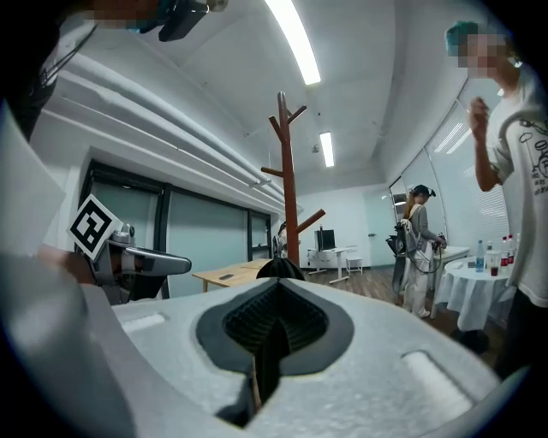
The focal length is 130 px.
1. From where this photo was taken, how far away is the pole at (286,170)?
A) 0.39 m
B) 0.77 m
A) 0.39 m
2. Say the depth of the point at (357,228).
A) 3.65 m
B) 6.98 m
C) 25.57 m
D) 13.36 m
A) 3.65 m
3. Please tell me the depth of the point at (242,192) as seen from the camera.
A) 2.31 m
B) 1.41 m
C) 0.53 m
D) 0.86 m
A) 2.31 m
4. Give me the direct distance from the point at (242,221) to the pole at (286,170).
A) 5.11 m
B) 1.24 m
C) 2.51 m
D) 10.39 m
C) 2.51 m
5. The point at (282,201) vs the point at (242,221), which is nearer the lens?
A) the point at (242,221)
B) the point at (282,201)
A) the point at (242,221)
